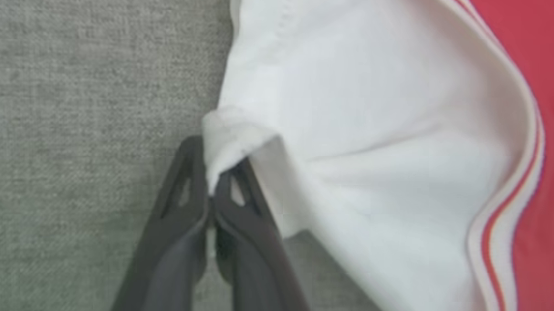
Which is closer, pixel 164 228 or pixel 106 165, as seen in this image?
pixel 164 228

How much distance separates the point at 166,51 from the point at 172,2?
1.3cm

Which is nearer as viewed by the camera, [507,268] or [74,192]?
[74,192]

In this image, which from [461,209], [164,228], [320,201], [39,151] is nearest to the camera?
[164,228]

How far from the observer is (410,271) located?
139mm

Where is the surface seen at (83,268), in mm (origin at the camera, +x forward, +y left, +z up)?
(101, 45, -27)

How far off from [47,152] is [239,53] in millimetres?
55

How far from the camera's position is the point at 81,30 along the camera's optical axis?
0.329 feet

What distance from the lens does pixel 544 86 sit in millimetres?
168

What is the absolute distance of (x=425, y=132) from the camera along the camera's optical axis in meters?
0.144

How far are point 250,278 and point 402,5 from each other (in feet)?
0.344

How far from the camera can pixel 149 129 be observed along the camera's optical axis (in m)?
0.108

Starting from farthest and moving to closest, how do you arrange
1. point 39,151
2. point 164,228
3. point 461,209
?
point 461,209, point 39,151, point 164,228

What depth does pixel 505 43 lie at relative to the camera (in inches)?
6.31

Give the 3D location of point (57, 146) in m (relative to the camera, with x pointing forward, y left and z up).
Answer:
(0.098, 0.051, 0.002)

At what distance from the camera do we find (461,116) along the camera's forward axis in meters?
0.150

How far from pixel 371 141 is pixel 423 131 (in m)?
0.018

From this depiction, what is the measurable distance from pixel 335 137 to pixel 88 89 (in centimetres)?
6.9

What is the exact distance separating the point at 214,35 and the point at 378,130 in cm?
5.6

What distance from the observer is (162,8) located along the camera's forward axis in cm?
11.0

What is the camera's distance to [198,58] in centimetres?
11.4

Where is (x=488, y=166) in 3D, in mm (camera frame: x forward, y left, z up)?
(151, -64, -3)
